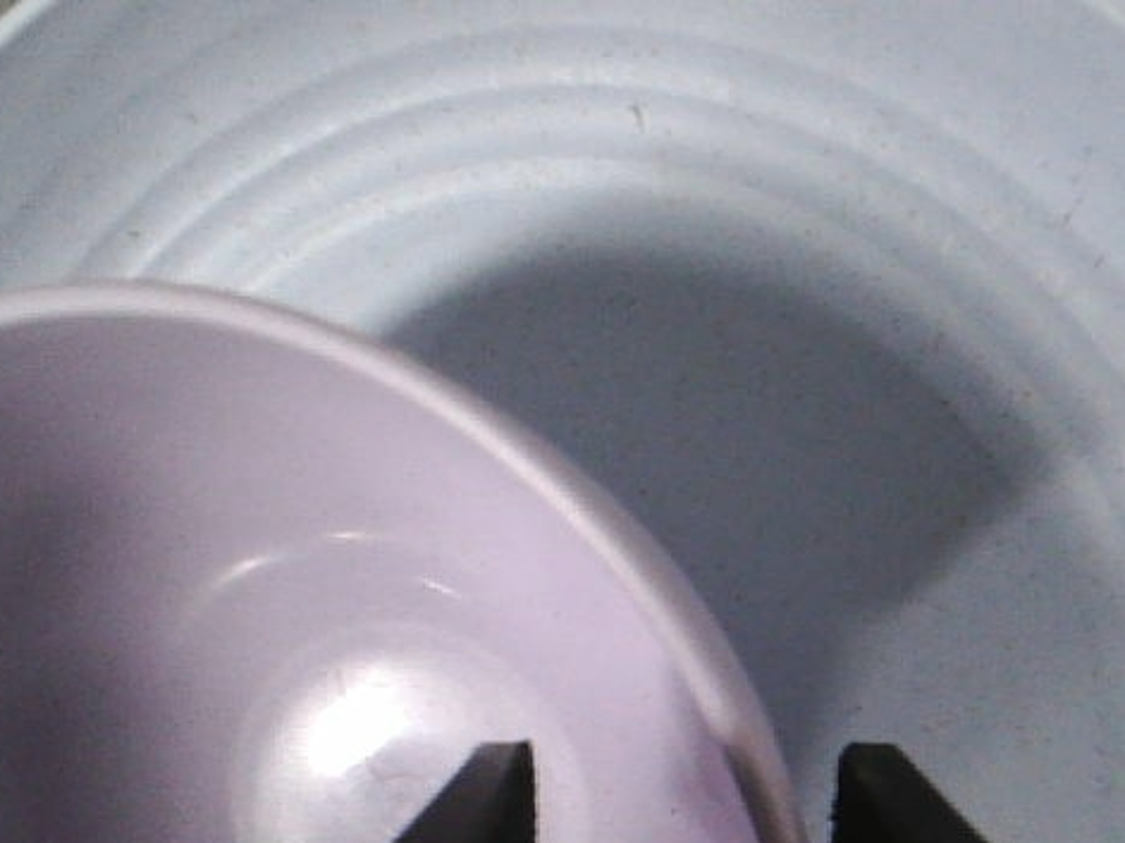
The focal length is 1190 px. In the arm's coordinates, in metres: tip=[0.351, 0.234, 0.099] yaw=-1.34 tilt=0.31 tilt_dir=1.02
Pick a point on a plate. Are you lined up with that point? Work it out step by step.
Plate: pixel (1021, 400)
Going straight down, the gripper lands at: (711, 802)
Offset right in the image ~ 0.031 m
Offset up in the image ~ 0.044 m
Image right, in the arm's axes = (cos(yaw), sin(yaw)) = (cos(-1.34), sin(-1.34)) = (0.229, -0.973)
Image up, in the arm's axes = (-sin(yaw), cos(yaw)) = (0.973, 0.229)
Move = offset right * image right + offset up * image up = 0.031 * (0.229, -0.973) + 0.044 * (0.973, 0.229) = (0.050, -0.020) m
Target = tip + move = (0.351, 0.234) + (0.050, -0.020) = (0.401, 0.214) m
Distance to move = sqrt(0.050**2 + (-0.020)**2) = 0.054 m
Lined up (within 0.02 m)? 0.054 >= 0.02, so no
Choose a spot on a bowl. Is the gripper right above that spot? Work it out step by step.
Bowl: pixel (256, 571)
Going straight down, the gripper lands at: (711, 802)
Offset right in the image ~ -0.057 m
Offset up in the image ~ 0.021 m
Image right, in the arm's axes = (cos(yaw), sin(yaw)) = (cos(-1.34), sin(-1.34)) = (0.229, -0.973)
Image up, in the arm's axes = (-sin(yaw), cos(yaw)) = (0.973, 0.229)
Move = offset right * image right + offset up * image up = -0.057 * (0.229, -0.973) + 0.021 * (0.973, 0.229) = (0.007, 0.060) m
Target = tip + move = (0.351, 0.234) + (0.007, 0.060) = (0.358, 0.294) m
Distance to move = sqrt(0.007**2 + 0.060**2) = 0.060 m
Lined up (within 0.02 m)? 0.060 >= 0.02, so no
